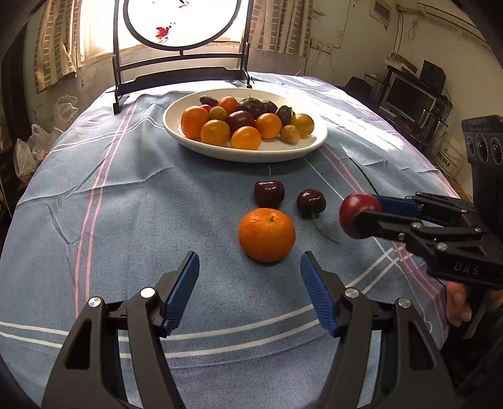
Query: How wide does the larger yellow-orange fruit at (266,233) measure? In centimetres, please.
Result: About 4.3 cm.
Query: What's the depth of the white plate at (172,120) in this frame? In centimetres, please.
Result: About 25.6 cm.
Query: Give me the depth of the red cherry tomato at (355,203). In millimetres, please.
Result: About 134 mm.
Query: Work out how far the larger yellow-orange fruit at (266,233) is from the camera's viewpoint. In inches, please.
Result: About 5.4 in.
